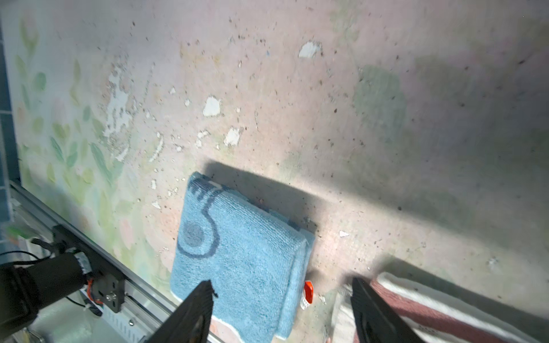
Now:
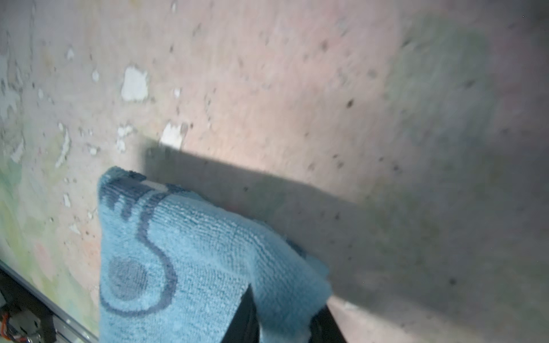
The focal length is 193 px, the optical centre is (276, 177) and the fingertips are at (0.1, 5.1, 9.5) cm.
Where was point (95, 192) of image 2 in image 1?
[184, 182]
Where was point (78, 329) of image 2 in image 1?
[146, 288]
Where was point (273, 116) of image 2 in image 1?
[294, 120]
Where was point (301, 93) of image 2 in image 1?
[309, 106]
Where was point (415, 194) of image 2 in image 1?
[373, 157]
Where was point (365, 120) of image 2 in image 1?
[344, 119]
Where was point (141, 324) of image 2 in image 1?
[198, 264]
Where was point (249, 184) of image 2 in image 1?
[279, 160]
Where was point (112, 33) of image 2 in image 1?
[201, 79]
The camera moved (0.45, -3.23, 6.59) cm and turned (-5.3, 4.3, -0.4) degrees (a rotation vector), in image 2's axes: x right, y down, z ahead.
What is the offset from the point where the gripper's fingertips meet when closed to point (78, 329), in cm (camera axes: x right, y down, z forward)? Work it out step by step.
Same point in image 1: (146, 288)
Lens distortion: small
Corrected for the turn = (146, 288) rotated by (5.3, -4.3, 0.4) degrees = (130, 270)
Parallax in y = 270 - 329 = -59 px
Pixels from centre = 270 - 177 = 93 px
Depth = (focal length · move down - pixels from centre · move ahead) / parallax = (193 · (-3.23) - 93 · 6.59) / (-59) = (-623.39 - 612.87) / (-59) = -1236.26 / (-59) = 21.0 cm
Right of the camera ≈ -21.7 cm
Down from the camera ≈ 15.4 cm
From the fingertips = (right, down, depth) - fingertips = (-21.7, 15.4, 21.0) - (0.1, 5.1, 9.5) = (-21.8, 10.3, 11.5) cm
Between the fingers? no
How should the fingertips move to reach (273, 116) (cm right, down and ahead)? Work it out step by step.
Same point in image 1: (294, 120)
Lens distortion: small, but non-square pixels can throw off triangulation
Depth by eye ≈ 8.8 cm
Right of the camera ≈ -0.1 cm
Down from the camera ≈ -2.6 cm
From the fingertips = (right, down, depth) - fingertips = (-0.1, -2.6, 8.8) - (0.1, 5.1, 9.5) = (-0.2, -7.7, -0.7) cm
Between the fingers? no
